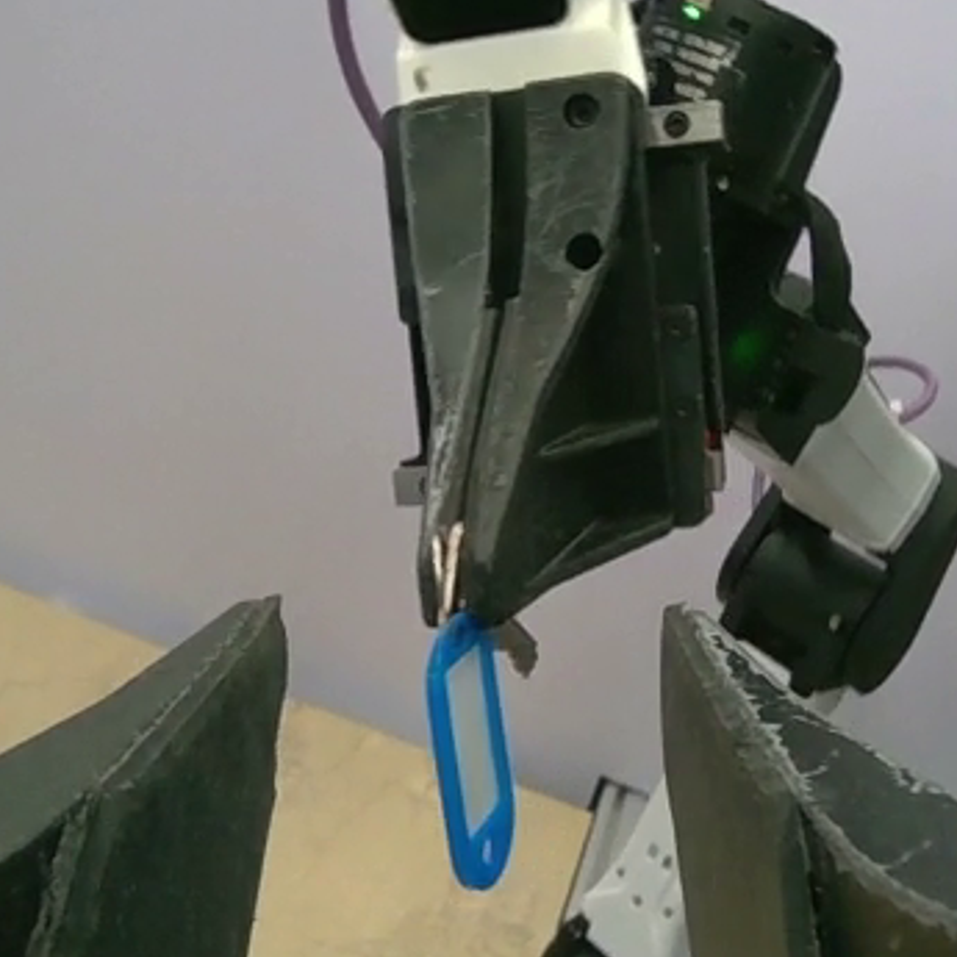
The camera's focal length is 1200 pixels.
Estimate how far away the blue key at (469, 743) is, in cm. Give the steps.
Actual size ≈ 4.6 cm
Endpoints: (453, 617), (488, 887)
Size in pixels = √((488 - 453)² + (887 - 617)²) = 272 px
Depth = focal length × actual size / size in pixels = 1200 × 4.6 / 272 = 20.3 cm
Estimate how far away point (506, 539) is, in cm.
20.6
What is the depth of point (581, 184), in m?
0.247
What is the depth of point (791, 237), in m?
0.377
